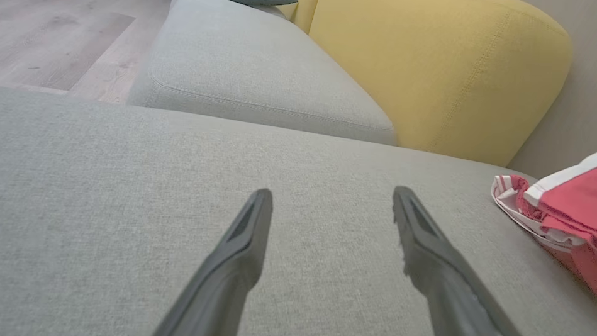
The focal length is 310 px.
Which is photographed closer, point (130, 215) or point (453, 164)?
point (130, 215)

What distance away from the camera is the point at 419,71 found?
0.731 meters

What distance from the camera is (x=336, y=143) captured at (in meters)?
0.437

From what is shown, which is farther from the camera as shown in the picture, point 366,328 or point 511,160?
point 511,160

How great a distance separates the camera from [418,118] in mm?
718

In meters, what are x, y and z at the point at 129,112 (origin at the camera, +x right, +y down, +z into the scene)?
(-0.192, -0.064, 0.369)

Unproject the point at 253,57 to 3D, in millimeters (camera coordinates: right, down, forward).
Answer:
(-100, -248, 704)

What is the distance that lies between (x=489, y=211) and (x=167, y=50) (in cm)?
65.1

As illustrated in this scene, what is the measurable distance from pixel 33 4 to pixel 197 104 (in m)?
1.872

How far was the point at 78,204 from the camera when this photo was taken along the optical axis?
0.224 metres

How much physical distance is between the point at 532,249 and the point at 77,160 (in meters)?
0.466

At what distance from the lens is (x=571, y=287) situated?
29.1 centimetres

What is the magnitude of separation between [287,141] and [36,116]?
25.1 cm

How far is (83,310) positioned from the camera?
0.550ft

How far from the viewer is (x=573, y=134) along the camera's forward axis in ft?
2.141

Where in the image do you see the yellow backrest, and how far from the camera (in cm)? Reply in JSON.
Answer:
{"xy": [444, 56], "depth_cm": 65.9}

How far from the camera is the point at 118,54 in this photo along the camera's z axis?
57.63 inches

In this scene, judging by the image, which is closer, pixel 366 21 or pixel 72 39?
pixel 366 21
